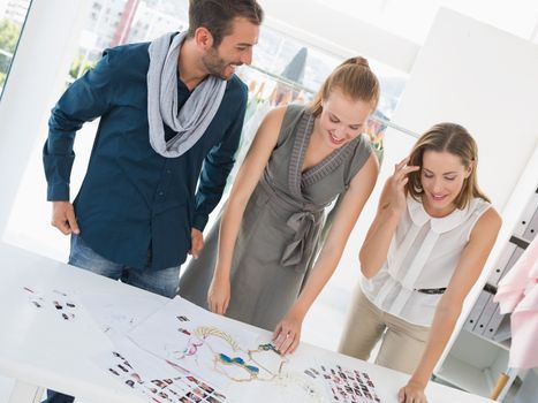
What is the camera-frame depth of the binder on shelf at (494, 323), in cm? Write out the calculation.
Opposite edges: (499, 306), (488, 338)
True size parallel to the image plane ~ 20.2 cm
Size in the image = sqrt((499 - 488)**2 + (338 - 306)**2) = 34 px
Focal length ~ 590 px
Distance from the camera = focal length * true size / size in the image = 590 * 20.2 / 34 = 350.5 cm
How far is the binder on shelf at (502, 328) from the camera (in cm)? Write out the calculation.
Opposite edges: (509, 315), (496, 341)
True size parallel to the image plane ~ 17.9 cm
Size in the image = sqrt((509 - 496)**2 + (341 - 315)**2) = 29 px
Distance from the camera = focal length * true size / size in the image = 590 * 17.9 / 29 = 364.2 cm
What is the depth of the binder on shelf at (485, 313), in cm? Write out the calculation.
Opposite edges: (489, 293), (479, 334)
True size parallel to the image plane ~ 25.6 cm
Size in the image = sqrt((489 - 479)**2 + (334 - 293)**2) = 42 px
Distance from the camera = focal length * true size / size in the image = 590 * 25.6 / 42 = 359.6 cm
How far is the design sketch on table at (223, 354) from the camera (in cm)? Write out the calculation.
Opposite edges: (177, 331), (285, 362)
True size parallel to the image plane ~ 28.2 cm
Size in the image = sqrt((285 - 177)**2 + (362 - 331)**2) = 112 px
Distance from the camera = focal length * true size / size in the image = 590 * 28.2 / 112 = 148.6 cm
